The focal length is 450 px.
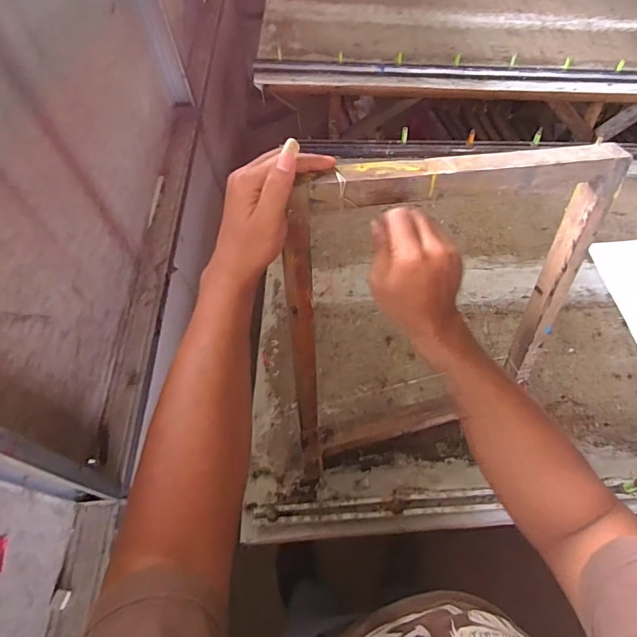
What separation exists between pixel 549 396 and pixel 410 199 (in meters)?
0.550

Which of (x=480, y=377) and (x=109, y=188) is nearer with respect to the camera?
(x=480, y=377)

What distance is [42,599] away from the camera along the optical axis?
2.719 ft

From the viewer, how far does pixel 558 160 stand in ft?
1.428

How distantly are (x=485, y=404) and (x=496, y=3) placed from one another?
1.739m

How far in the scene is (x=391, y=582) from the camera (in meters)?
1.082

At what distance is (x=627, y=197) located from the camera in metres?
1.014

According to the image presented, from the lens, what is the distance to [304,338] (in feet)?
1.761

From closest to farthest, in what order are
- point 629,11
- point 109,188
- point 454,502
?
point 454,502 < point 109,188 < point 629,11

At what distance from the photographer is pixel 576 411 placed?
0.763 meters

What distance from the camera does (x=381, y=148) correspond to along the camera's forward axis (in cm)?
112.4

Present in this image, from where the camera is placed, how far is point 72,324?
3.041ft

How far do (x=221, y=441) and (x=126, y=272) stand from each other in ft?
2.797

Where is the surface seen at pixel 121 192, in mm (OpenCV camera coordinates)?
(-455, -310, 1115)

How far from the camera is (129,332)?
1132 mm

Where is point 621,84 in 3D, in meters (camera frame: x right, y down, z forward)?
(0.966, -0.745, 1.214)

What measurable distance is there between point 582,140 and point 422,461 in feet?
4.474

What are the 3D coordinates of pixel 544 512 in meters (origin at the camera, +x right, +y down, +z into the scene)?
(0.210, 0.176, 0.404)

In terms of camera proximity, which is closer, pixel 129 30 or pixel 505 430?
pixel 505 430

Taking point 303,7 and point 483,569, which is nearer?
point 483,569

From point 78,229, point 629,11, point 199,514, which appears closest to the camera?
point 199,514

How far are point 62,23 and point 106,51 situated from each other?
0.158 metres

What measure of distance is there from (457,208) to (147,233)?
816mm
